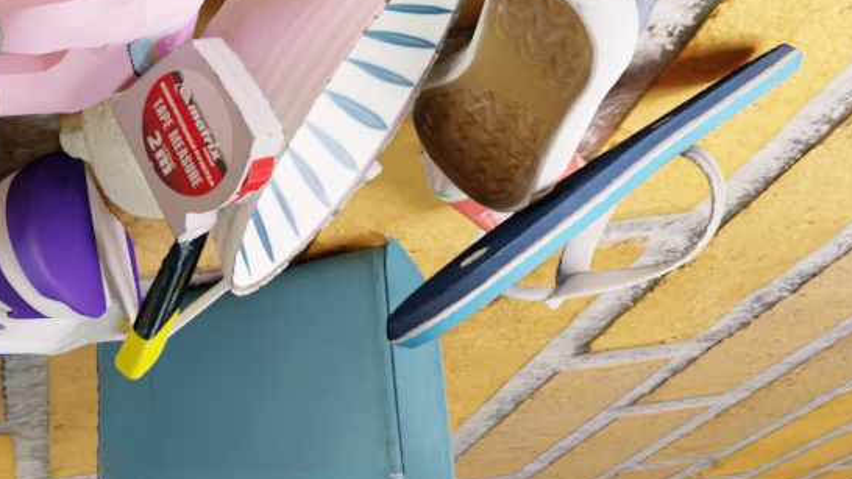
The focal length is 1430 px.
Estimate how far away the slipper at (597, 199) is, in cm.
74.3
